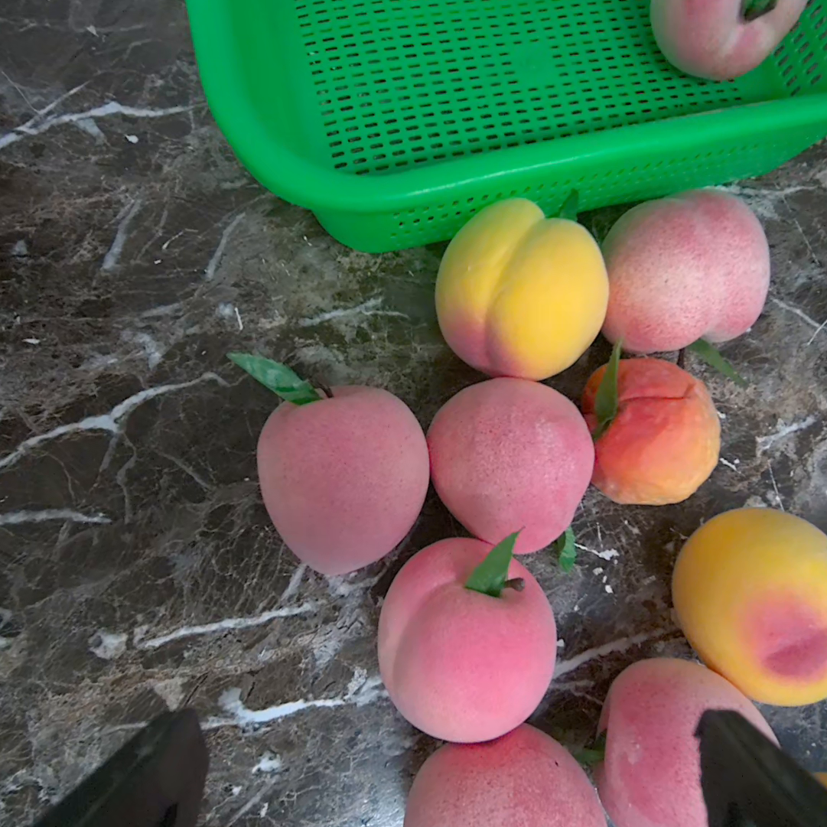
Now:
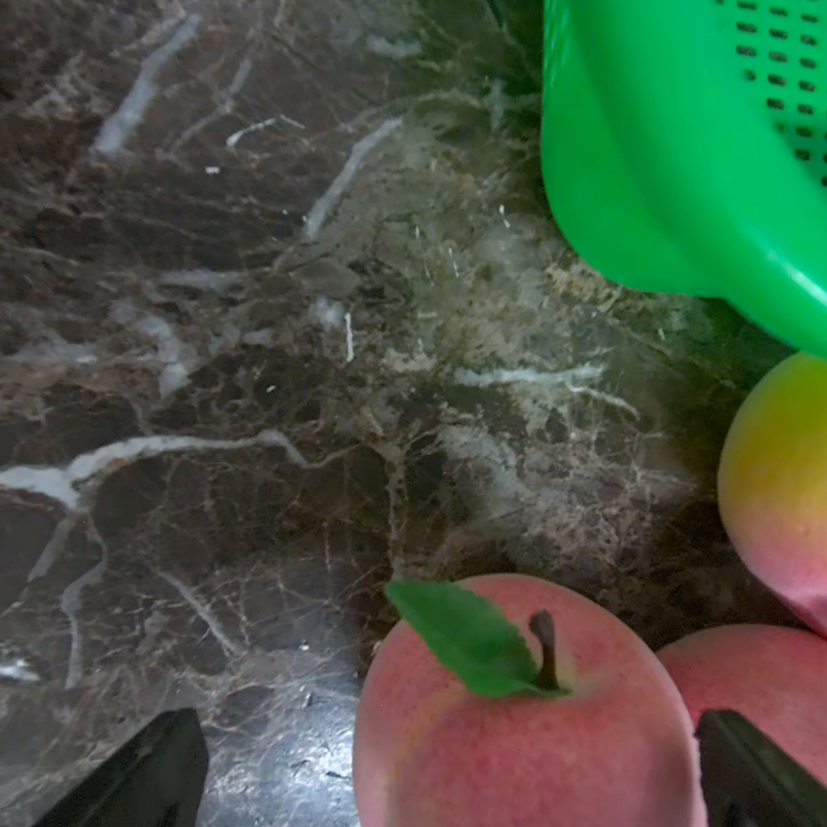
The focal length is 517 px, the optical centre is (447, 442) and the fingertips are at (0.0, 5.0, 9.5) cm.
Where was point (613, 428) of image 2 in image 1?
[396, 327]
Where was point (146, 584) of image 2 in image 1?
[157, 462]
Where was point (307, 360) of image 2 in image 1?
[219, 335]
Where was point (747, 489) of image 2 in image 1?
[439, 317]
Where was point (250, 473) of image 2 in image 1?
[201, 396]
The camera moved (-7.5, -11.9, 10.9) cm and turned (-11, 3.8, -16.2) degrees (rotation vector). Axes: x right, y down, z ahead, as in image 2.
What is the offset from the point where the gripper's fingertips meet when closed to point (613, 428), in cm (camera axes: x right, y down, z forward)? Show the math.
In image 1: (396, 327)
Lens distortion: small
With the camera's turn undone = (396, 327) rotated by (11, -3.8, 16.2) degrees = (408, 201)
Shift in y = 201 - 428 = -227 px
Pixels from centre = 201 - 442 = -241 px
Depth = (focal length × move down - pixels from centre × move ahead) / shift = (517 × (-11.9) - (-241) × 10.9) / (-227) = (-6152.3 - (-2626.9)) / (-227) = -3525.4 / (-227) = 15.5 cm
Right of the camera = (x - centre x) × depth / focal length = (613 - 447) × 15.5 / 517 = 5.0 cm
Down from the camera = (y - centre y) × depth / focal length = (428 - 442) × 15.5 / 517 = -0.4 cm
From the fingertips = (right, down, depth) - fingertips = (5.0, -0.4, 15.5) - (0.0, 5.0, 9.5) = (5.0, -5.4, 6.0) cm
Between the fingers? no
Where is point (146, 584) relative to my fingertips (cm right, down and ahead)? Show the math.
In image 1: (157, 462)
Lens distortion: small
With the camera's turn undone = (157, 462) rotated by (11, -3.8, 16.2) degrees = (123, 269)
Shift in y = 269 - 584 = -315 px
Pixels from centre = 269 - 442 = -173 px
Depth = (focal length × move down - pixels from centre × move ahead) / shift = (517 × (-11.9) - (-173) × 10.9) / (-315) = (-6152.3 - (-1885.7)) / (-315) = -4266.6 / (-315) = 13.5 cm
Right of the camera ≈ -7.9 cm
Down from the camera ≈ 3.5 cm
From the fingertips = (right, down, depth) - fingertips = (-7.9, 3.5, 13.5) - (0.0, 5.0, 9.5) = (-7.9, -1.5, 4.0) cm
Between the fingers? no
